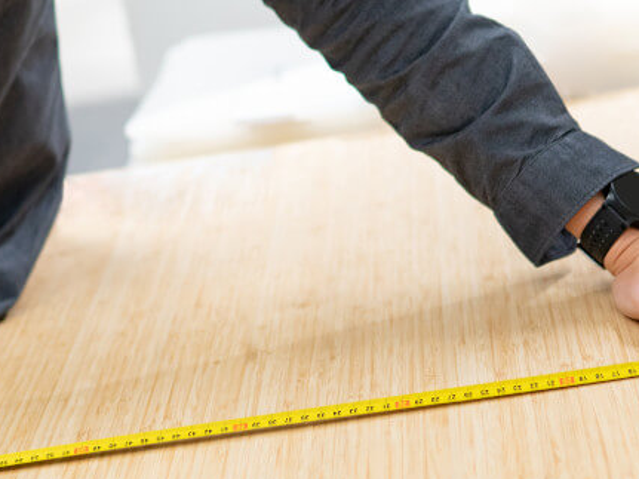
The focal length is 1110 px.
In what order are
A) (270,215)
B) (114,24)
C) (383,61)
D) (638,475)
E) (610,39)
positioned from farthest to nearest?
(114,24)
(610,39)
(270,215)
(383,61)
(638,475)

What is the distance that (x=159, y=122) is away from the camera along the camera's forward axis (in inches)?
76.7

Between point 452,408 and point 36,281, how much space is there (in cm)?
64

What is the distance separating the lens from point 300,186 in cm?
157

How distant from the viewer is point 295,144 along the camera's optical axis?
5.61 ft

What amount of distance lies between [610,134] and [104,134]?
167 cm

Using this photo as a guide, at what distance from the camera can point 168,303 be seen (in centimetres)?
129

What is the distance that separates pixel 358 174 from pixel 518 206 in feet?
1.55

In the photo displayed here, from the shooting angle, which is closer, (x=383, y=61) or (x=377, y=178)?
(x=383, y=61)

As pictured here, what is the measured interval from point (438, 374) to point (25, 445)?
396 mm

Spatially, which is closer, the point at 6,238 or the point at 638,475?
the point at 638,475

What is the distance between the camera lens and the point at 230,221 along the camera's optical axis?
149 cm

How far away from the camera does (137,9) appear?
92.8 inches

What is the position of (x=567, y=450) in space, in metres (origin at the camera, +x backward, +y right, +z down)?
(-0.91, 0.20, 0.17)

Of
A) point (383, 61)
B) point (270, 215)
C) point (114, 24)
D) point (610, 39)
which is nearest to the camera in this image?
point (383, 61)

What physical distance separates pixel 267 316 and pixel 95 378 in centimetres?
20

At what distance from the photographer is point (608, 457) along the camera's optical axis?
899 millimetres

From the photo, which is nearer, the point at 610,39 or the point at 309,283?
the point at 309,283

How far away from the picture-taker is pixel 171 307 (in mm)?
1278

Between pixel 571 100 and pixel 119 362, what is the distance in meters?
0.88

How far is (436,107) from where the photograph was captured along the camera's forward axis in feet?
3.74

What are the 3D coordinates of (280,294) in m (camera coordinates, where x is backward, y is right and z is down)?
(-1.26, -0.04, 0.06)

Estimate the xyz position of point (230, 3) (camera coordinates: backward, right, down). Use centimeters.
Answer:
(-234, -19, -50)
